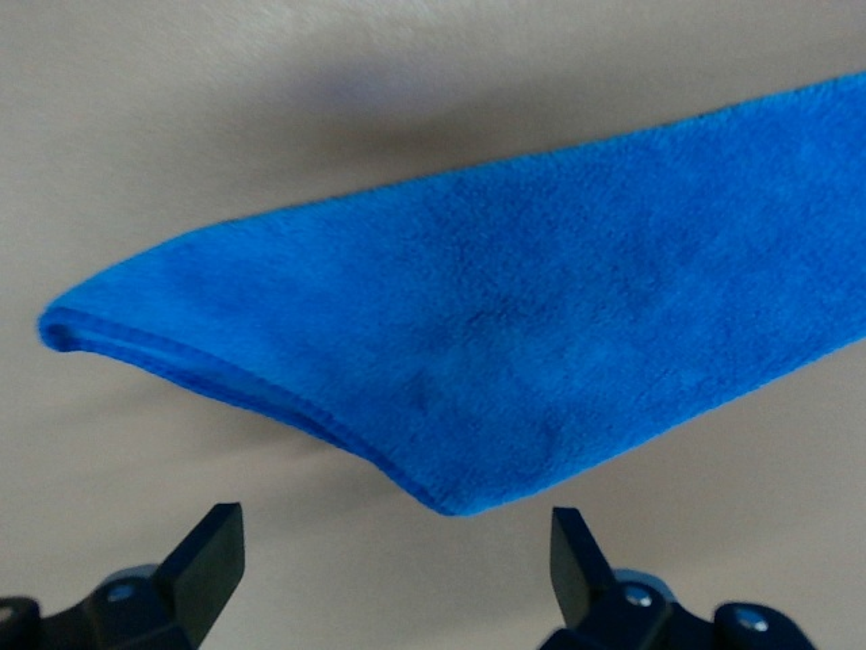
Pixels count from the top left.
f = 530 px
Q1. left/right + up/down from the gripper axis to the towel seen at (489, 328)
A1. Move 1.1 inches right and 2.3 inches up.

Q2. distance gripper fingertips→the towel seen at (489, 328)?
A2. Distance is 2.6 inches.

